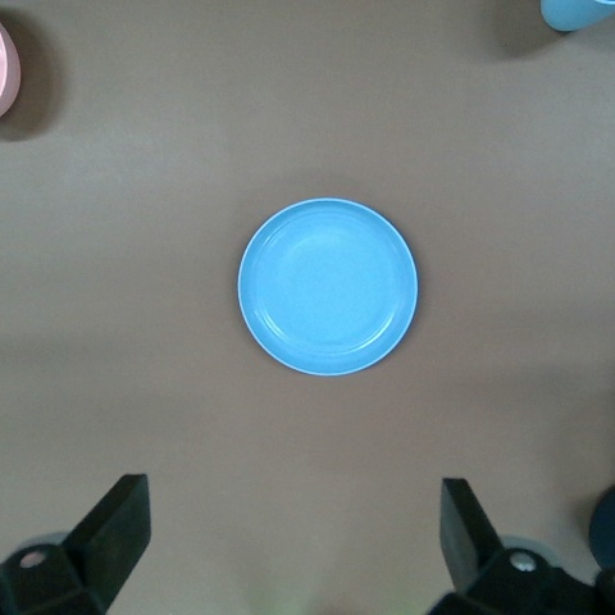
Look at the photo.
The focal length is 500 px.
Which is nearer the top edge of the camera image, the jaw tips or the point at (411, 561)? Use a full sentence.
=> The jaw tips are nearer the top of the camera image than the point at (411, 561).
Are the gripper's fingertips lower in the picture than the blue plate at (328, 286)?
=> Yes.
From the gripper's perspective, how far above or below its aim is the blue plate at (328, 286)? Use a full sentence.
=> From the hand camera's perspective, the blue plate at (328, 286) is offset from the gripper centerline by 3.9 cm up.
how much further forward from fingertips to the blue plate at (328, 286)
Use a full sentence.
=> The remaining forward travel before the fingers are even with the blue plate at (328, 286) is 41.5 cm.
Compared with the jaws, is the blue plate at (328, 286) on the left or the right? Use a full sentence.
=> Aligning the TCP with the blue plate at (328, 286) requires a shift to the right.
